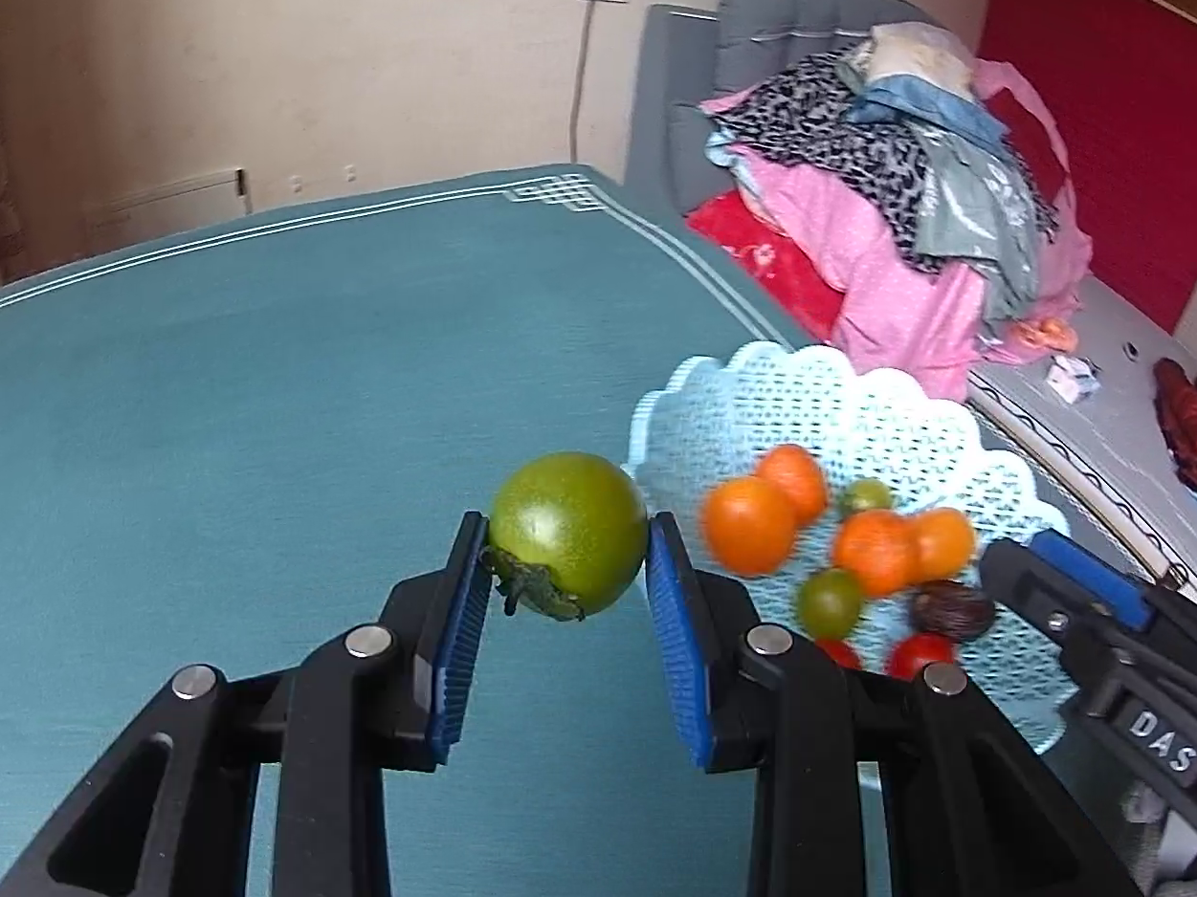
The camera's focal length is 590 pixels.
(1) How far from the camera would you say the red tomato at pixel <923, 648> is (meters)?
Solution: 0.178m
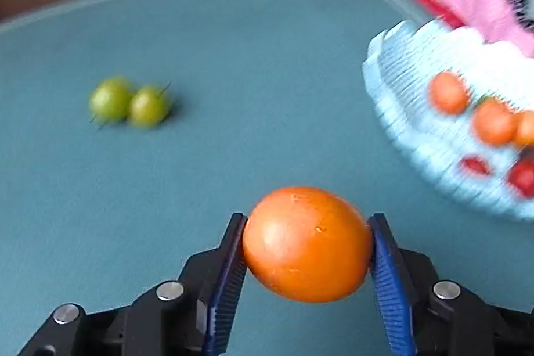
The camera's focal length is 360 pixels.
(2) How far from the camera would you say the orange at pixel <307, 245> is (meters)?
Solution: 0.094m
